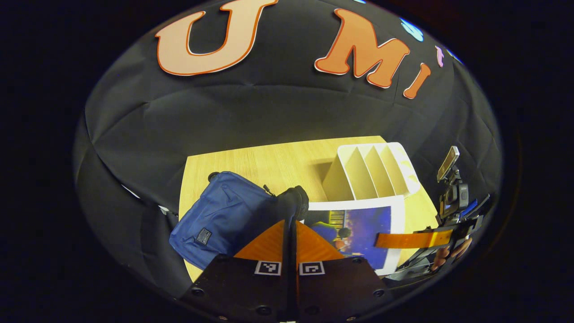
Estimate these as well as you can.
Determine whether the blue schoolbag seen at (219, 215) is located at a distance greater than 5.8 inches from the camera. Yes.
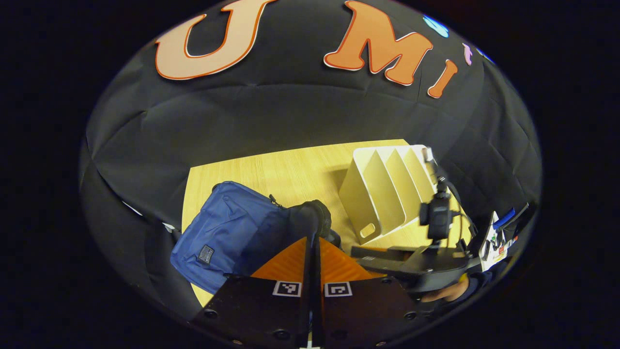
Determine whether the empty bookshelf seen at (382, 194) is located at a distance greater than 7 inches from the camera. Yes.
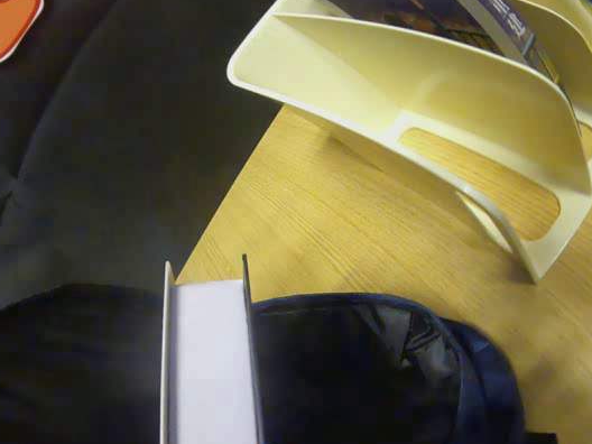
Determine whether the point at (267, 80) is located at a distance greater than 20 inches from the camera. No.
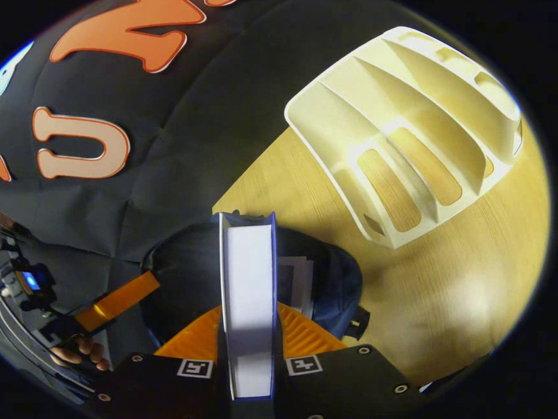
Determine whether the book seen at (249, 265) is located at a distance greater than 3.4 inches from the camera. Yes.
